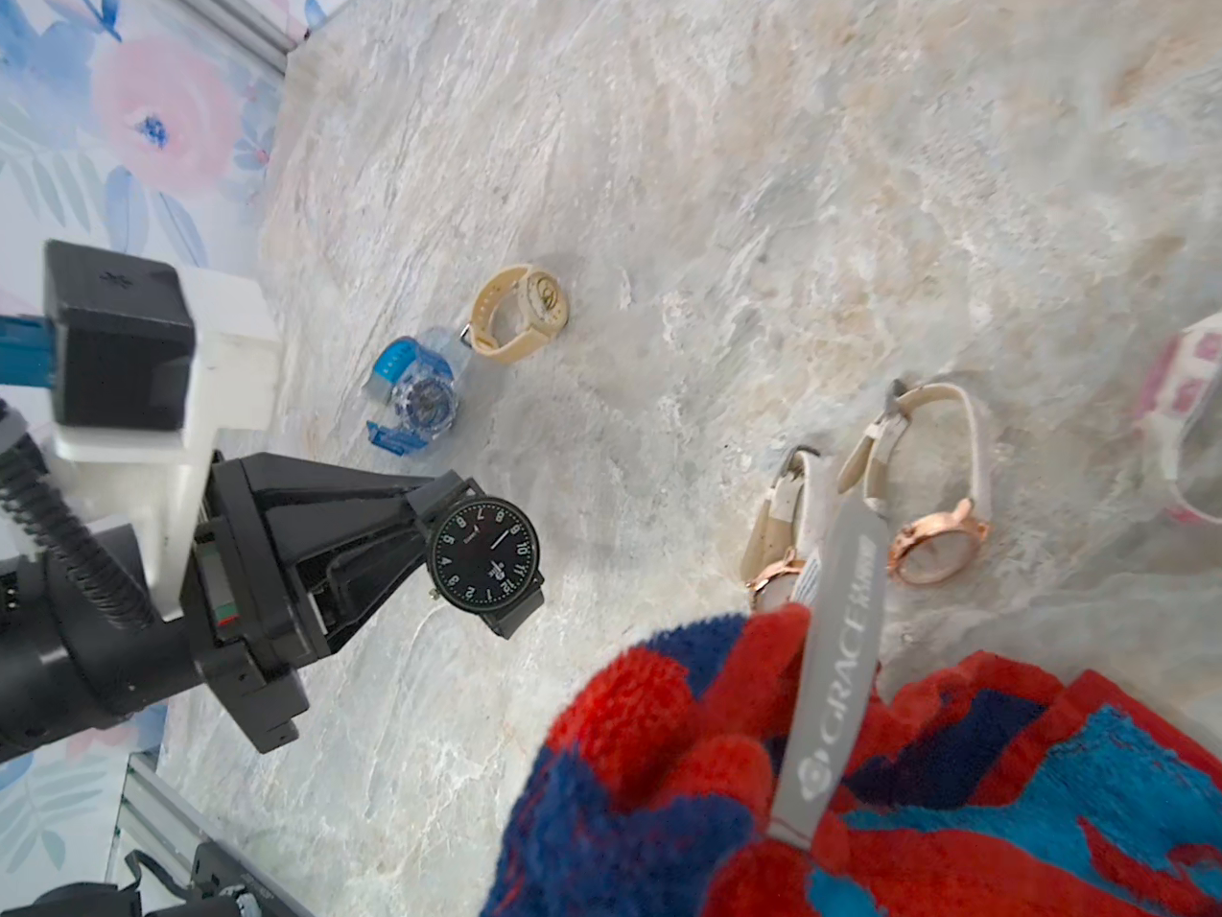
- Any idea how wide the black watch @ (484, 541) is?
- In reality, the black watch @ (484, 541) is 5 cm wide.
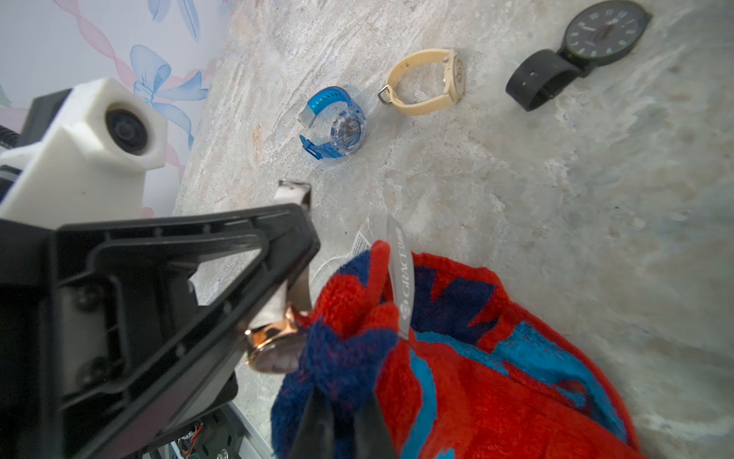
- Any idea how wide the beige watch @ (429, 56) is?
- In reality, the beige watch @ (429, 56) is 8 cm wide.
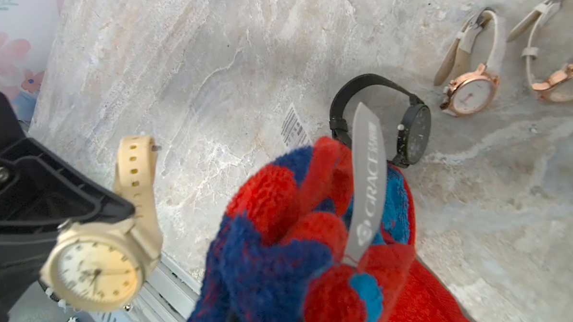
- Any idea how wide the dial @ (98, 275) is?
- In reality, the dial @ (98, 275) is 3 cm wide.
